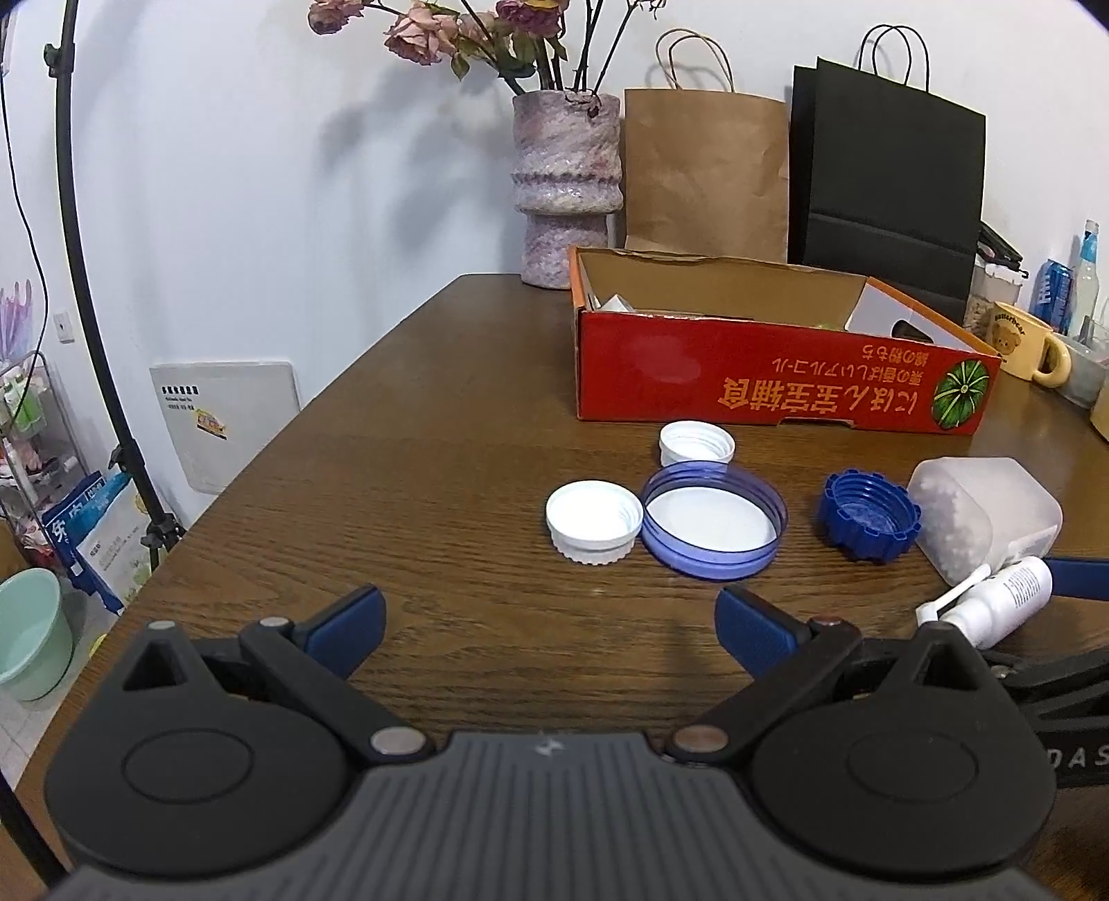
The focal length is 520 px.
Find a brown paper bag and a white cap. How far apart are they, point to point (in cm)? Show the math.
Brown paper bag: at (704, 173), depth ~ 53.4 cm
White cap: at (593, 520), depth ~ 21.5 cm
Gap in the image plane ~ 40.8 cm
Depth gap = 53.4 - 21.5 = 31.9 cm
Total distance = sqrt(gap in the image plane**2 + depth gap**2) = sqrt(40.8**2 + 31.9**2) = 51.8 cm
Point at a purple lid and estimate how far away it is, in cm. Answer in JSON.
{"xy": [714, 520], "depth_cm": 23.2}
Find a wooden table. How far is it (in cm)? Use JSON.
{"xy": [430, 430], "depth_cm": 31.1}
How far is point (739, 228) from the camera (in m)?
0.55
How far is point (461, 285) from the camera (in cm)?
62.1
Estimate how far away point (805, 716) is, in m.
0.06
